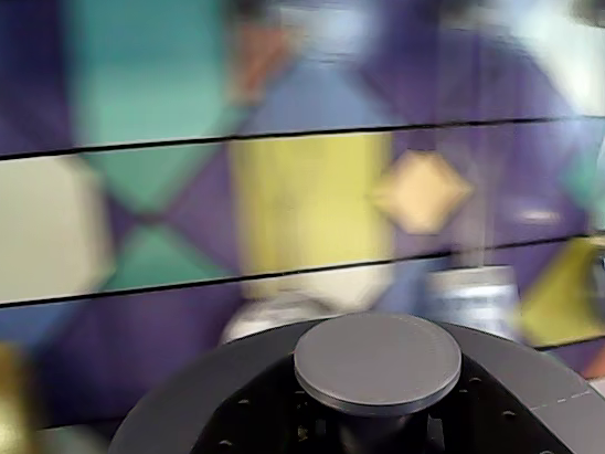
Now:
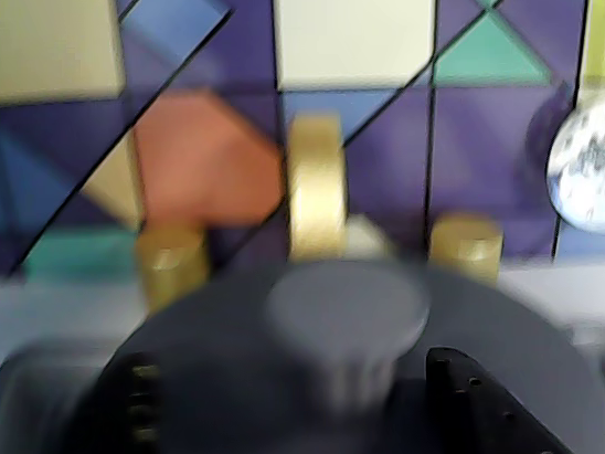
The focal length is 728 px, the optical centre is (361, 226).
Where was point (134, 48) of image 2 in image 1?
out of view
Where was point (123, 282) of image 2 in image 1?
out of view
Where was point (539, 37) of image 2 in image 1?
[208, 235]
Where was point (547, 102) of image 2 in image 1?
[227, 294]
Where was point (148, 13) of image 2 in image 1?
out of view
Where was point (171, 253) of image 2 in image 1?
out of view
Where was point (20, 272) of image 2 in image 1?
out of view
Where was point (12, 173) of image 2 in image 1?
out of view
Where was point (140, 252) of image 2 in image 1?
out of view
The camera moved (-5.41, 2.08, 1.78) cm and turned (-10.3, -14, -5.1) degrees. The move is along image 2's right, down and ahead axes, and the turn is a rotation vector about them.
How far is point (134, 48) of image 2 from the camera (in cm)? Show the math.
Same point in image 1: out of view, so can't triangulate
Depth by eye: about 25.9 cm
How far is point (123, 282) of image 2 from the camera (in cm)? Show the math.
Same point in image 1: out of view, so can't triangulate
Depth by eye: about 31.8 cm
